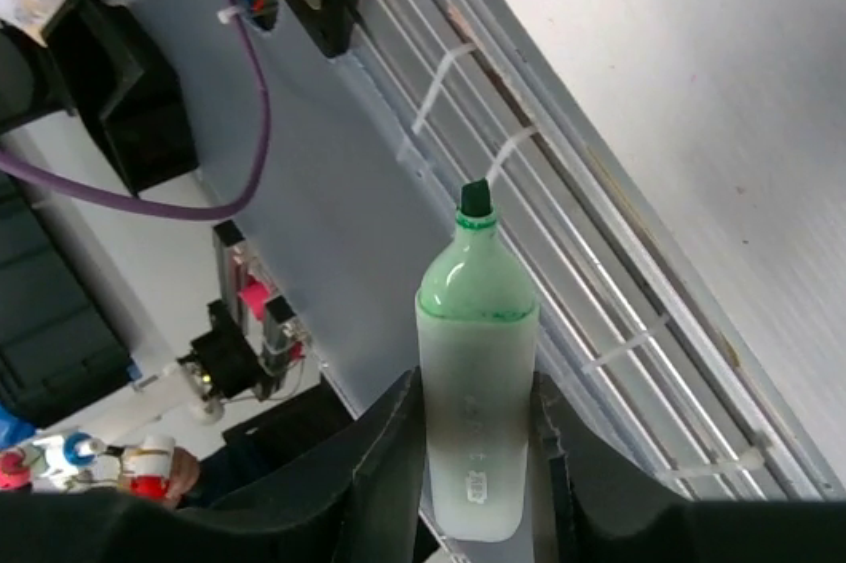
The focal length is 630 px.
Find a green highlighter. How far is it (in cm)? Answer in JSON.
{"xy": [474, 313], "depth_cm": 12.3}
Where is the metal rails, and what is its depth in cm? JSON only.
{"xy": [634, 313], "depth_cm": 27.2}
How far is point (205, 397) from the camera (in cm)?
95.1
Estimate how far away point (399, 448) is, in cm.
10.4
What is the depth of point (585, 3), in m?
0.204
